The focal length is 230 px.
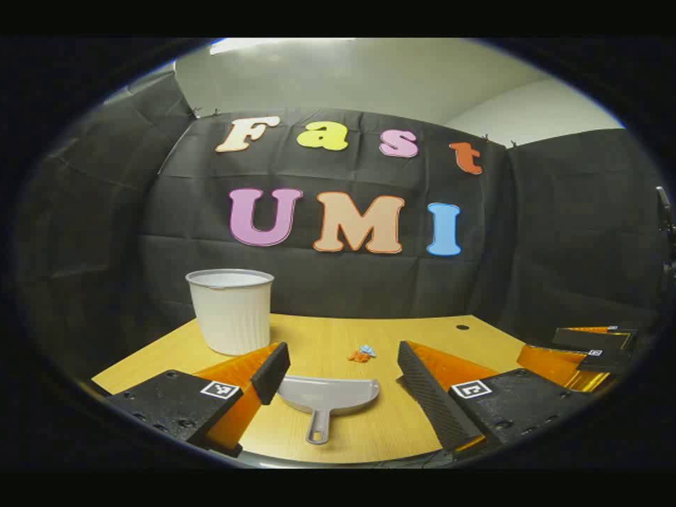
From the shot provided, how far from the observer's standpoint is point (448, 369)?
0.284 ft

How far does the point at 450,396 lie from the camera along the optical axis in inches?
2.42

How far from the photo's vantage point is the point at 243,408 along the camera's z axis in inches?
2.60

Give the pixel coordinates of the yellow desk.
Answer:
(332, 339)

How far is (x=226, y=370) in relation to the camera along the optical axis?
8.7 cm

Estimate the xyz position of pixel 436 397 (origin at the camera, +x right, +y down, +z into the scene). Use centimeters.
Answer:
(3.9, 6.6, 6.7)

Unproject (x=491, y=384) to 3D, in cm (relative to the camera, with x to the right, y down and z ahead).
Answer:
(5.8, 5.7, 5.7)

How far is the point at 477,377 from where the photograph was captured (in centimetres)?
7.3

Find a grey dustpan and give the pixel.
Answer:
(327, 399)

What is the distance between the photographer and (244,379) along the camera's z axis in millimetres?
82

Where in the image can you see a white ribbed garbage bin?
(231, 309)

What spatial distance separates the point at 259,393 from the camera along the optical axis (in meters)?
0.084

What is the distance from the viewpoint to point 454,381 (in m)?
0.075
